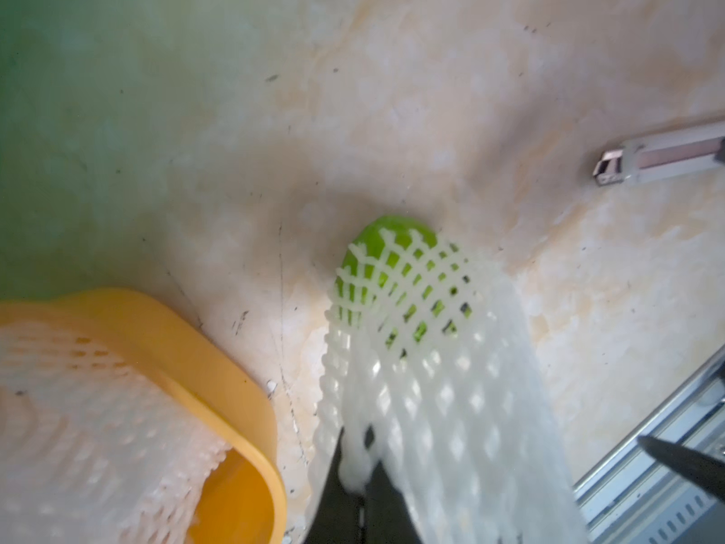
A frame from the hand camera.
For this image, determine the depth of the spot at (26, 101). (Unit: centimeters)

14.5

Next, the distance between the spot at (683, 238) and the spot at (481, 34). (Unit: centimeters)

20.7

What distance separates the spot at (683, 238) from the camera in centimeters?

22.9

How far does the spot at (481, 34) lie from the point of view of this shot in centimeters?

17.4

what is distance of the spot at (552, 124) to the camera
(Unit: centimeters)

19.3

